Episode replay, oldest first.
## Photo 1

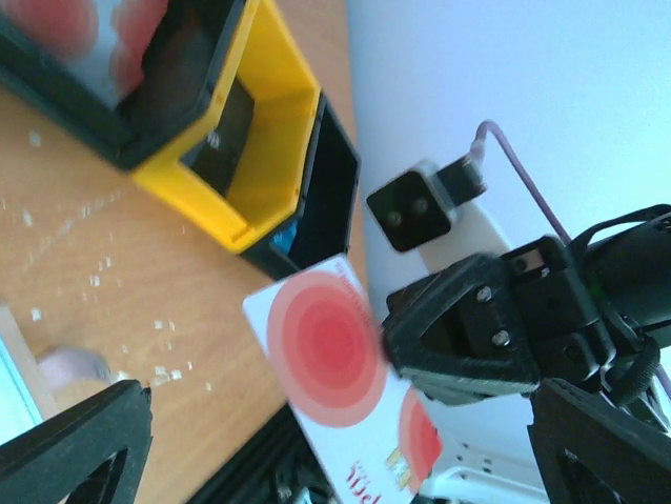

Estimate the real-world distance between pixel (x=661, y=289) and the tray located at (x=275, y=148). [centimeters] about 31.1 cm
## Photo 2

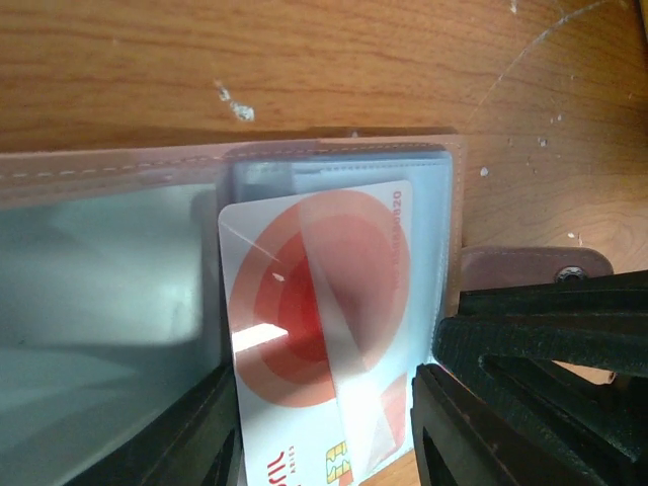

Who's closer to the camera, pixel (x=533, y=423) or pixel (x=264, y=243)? pixel (x=264, y=243)
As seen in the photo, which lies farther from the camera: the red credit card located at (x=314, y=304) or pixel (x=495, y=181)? pixel (x=495, y=181)
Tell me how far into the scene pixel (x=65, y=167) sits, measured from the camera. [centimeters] about 6.9 cm
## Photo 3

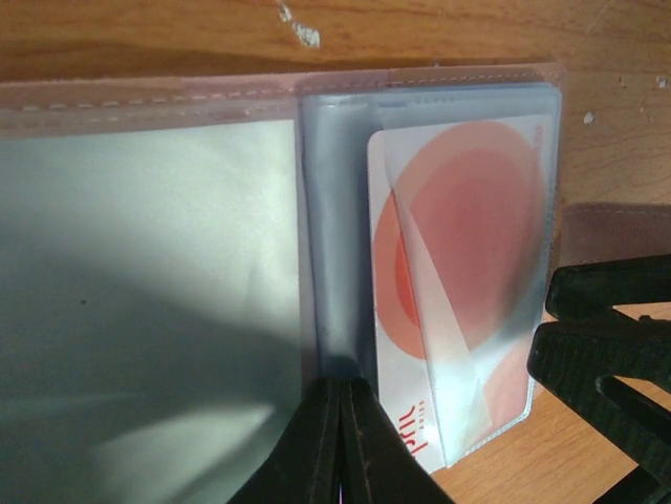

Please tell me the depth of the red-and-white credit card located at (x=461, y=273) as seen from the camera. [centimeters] about 9.2 cm
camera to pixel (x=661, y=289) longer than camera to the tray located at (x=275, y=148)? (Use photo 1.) nope
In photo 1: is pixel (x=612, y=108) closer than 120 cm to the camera yep
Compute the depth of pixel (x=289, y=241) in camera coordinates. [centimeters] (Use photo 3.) about 8.1 cm
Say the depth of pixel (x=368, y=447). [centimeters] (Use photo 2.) about 12.0 cm
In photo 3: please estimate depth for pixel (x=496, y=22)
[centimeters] about 9.6 cm
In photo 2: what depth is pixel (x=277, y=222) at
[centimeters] about 9.0 cm
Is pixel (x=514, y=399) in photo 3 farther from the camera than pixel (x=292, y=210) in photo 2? yep
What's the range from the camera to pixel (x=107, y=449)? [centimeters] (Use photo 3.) about 7.5 cm
